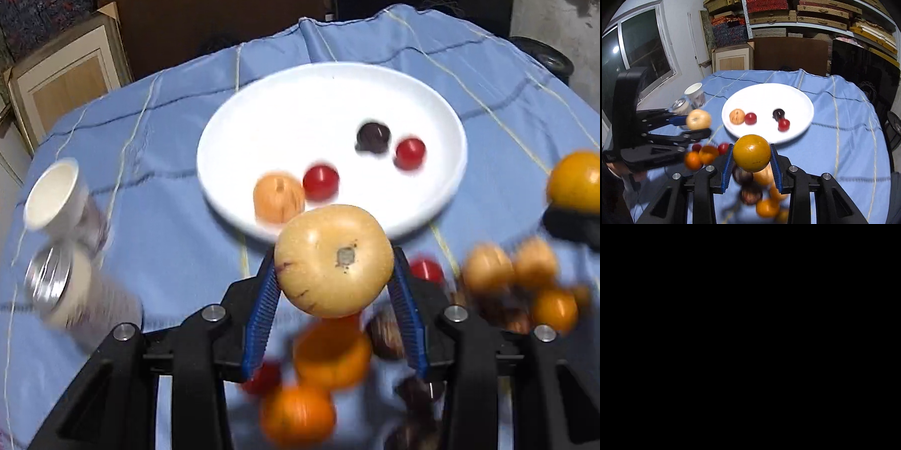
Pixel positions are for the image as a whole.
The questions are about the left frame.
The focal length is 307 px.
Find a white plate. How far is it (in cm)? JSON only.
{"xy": [288, 91], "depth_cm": 35.8}
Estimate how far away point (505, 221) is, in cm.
24.4
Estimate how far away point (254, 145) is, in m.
0.314
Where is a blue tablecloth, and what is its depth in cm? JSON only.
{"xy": [512, 91], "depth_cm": 36.5}
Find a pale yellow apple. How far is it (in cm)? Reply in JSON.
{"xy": [333, 260], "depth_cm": 9.6}
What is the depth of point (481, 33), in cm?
49.2
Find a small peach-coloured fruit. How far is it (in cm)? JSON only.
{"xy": [278, 197], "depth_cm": 22.9}
